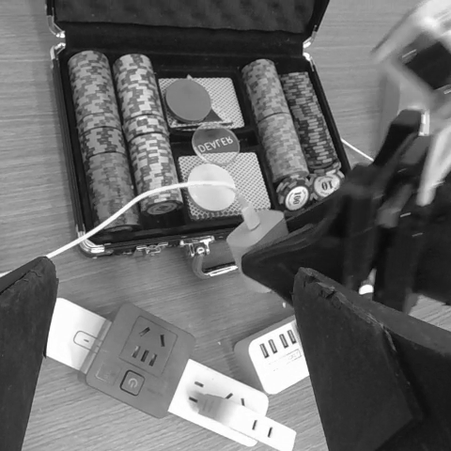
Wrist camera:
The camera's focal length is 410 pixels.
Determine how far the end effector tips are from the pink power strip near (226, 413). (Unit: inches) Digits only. 6.9
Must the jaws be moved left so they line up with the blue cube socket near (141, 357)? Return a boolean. True
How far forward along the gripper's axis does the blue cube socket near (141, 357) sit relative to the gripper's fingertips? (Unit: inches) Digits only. 1.0
